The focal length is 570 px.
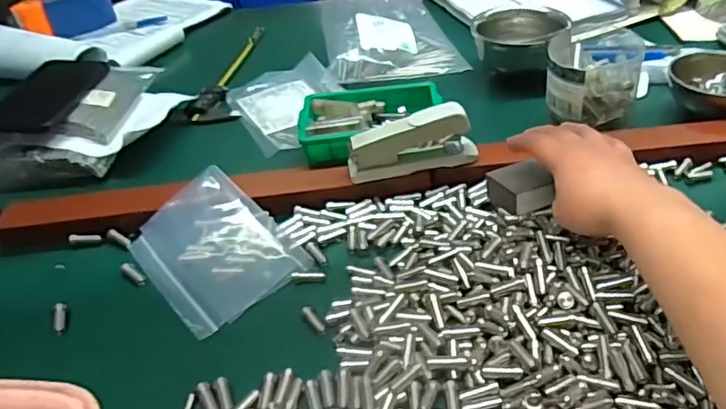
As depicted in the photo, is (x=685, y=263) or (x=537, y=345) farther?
(x=537, y=345)

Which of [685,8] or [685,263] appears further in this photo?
[685,8]

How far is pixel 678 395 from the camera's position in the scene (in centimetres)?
33.6

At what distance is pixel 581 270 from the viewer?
419 millimetres

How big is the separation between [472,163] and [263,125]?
0.28m

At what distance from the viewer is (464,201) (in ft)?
1.77

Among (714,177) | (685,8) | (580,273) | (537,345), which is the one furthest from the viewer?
(685,8)

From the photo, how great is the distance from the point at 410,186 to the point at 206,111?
0.33m

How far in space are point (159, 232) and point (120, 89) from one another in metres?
0.28

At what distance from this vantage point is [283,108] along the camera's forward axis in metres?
0.75

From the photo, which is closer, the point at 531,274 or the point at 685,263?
the point at 685,263

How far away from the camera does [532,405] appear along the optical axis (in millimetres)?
349

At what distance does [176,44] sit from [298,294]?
60.2 centimetres

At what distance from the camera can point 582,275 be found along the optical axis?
1.370 ft

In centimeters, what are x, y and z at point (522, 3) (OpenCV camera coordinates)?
(26.0, -32.6, 89.8)

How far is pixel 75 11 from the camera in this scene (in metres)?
0.99

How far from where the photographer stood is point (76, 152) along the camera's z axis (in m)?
0.66

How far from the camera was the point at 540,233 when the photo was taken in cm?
45.2

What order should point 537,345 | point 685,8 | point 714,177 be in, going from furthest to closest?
1. point 685,8
2. point 714,177
3. point 537,345

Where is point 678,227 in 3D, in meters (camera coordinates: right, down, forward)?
(0.185, 0.014, 0.313)

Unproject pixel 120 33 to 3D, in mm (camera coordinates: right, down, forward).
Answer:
(-383, -276, 993)

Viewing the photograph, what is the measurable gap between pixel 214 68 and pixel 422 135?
539mm

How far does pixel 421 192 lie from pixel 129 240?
27.5 cm
